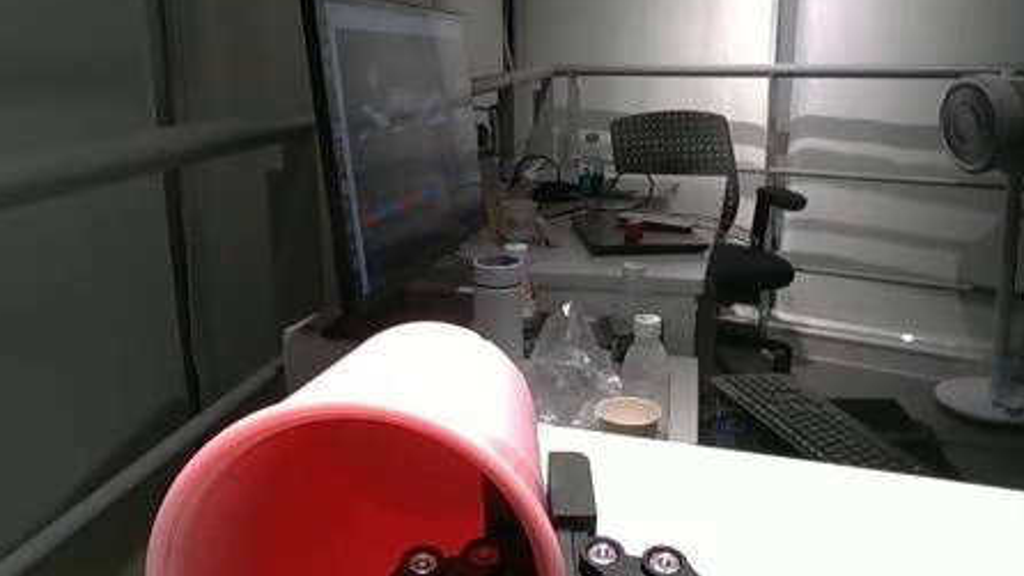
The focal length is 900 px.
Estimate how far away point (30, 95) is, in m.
1.020
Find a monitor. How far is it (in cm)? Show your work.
Location: (393, 170)
Edges: (380, 1), (413, 270)
Apparent size = sqrt((413 - 380)^2 + (270 - 1)^2) = 271 px
Actual size ≈ 35.9 cm
Depth = focal length * actual size / apparent size = 900 * 35.9 / 271 = 119.2 cm
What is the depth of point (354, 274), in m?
0.997
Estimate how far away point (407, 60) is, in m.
1.294
